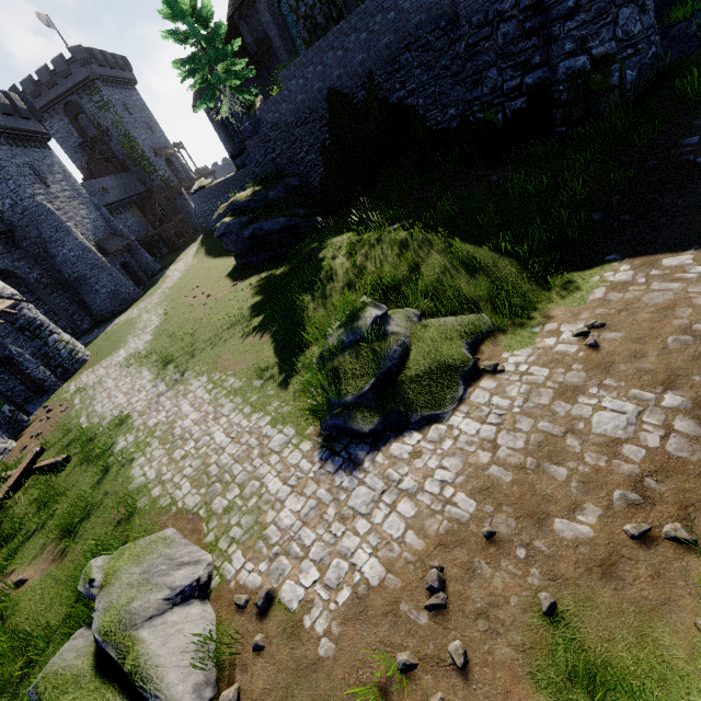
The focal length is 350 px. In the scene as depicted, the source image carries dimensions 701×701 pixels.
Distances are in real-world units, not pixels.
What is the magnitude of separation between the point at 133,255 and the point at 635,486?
42.5m

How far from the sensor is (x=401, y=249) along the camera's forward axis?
11406mm

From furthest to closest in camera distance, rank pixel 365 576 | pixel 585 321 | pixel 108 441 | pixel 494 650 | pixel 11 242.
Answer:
pixel 11 242 > pixel 108 441 > pixel 585 321 > pixel 365 576 > pixel 494 650

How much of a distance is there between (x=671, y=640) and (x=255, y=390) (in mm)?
9085

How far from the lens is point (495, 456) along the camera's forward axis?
5523mm

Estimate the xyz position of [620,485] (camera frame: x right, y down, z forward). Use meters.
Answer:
(3.43, 1.72, 4.45)

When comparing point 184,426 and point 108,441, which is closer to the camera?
point 184,426

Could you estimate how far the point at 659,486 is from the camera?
429 centimetres

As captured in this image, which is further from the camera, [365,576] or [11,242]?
[11,242]

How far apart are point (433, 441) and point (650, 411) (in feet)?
10.2

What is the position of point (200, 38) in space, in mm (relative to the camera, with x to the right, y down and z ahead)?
(-8765, -18267, 20547)

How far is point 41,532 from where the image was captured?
8281 mm

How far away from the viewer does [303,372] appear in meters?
9.80

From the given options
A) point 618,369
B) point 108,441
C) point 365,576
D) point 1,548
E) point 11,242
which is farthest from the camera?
point 11,242

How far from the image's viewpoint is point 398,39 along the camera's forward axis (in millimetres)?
13469

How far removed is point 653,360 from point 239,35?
3617 cm

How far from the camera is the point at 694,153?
24.9 feet

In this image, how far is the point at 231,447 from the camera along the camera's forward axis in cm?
851

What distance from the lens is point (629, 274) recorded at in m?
6.89

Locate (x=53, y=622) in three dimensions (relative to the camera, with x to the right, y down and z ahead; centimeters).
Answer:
(-554, 507, 653)

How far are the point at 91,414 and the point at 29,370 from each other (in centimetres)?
775

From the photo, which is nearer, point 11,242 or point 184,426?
point 184,426

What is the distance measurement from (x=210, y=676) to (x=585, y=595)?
189 inches
